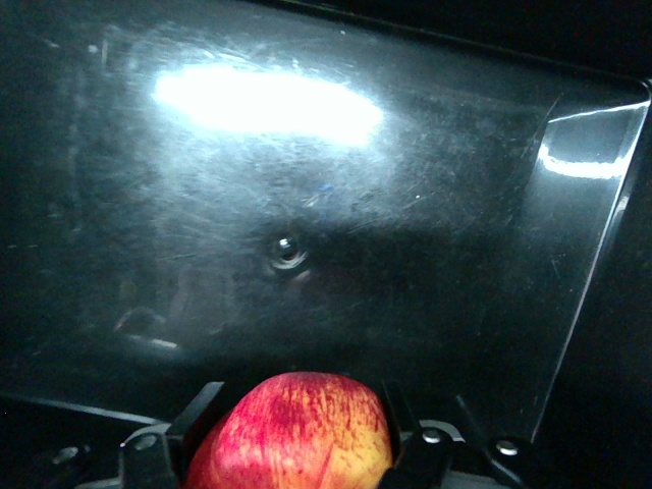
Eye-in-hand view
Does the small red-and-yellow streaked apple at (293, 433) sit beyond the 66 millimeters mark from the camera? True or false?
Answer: True.
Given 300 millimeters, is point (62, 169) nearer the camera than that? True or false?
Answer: True.
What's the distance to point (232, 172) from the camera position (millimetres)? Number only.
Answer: 186
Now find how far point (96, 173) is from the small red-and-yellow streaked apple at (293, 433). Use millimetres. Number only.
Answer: 155
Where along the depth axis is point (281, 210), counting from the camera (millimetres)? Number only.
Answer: 190
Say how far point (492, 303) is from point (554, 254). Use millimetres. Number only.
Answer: 38
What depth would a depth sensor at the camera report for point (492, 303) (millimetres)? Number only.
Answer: 198
